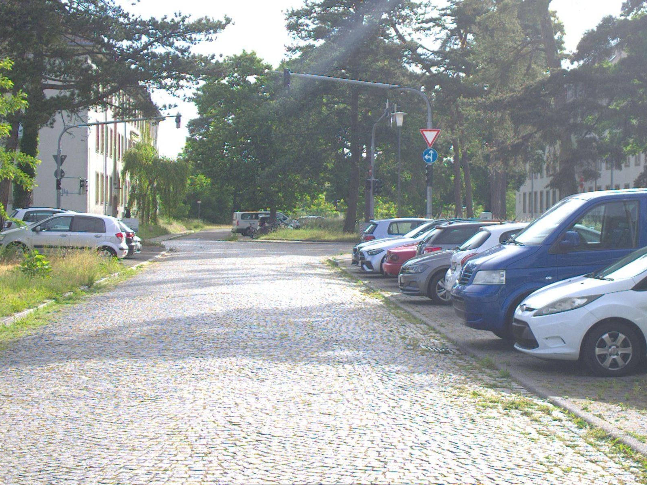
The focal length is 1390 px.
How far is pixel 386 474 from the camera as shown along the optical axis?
814cm

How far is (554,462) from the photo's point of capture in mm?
9112

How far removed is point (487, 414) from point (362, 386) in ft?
6.10

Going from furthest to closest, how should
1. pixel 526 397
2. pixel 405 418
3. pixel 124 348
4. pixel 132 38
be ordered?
pixel 132 38, pixel 124 348, pixel 526 397, pixel 405 418

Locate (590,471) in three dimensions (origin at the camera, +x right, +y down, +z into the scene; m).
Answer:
(1.73, 1.47, 8.95)

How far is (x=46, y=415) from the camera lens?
10582 mm

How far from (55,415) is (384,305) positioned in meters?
14.6

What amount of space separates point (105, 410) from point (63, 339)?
6600 mm

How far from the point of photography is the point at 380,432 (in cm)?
987

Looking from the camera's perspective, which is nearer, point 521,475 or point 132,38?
point 521,475

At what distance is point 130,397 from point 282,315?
9523 mm

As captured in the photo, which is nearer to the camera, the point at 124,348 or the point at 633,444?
the point at 633,444

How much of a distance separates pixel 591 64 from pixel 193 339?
26.2 metres

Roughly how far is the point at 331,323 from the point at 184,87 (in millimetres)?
38432

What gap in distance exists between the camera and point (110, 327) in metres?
18.7

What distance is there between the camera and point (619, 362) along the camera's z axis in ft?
45.9

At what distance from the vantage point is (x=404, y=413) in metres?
11.0

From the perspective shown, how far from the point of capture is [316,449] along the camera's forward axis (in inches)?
355

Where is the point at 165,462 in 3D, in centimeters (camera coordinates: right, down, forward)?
(-97, 135, 854)

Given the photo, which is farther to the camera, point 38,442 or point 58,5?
point 58,5

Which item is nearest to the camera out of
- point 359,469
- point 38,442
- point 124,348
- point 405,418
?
point 359,469

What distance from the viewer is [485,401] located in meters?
12.2

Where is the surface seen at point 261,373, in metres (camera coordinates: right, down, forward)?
(-0.61, 1.26, 13.41)
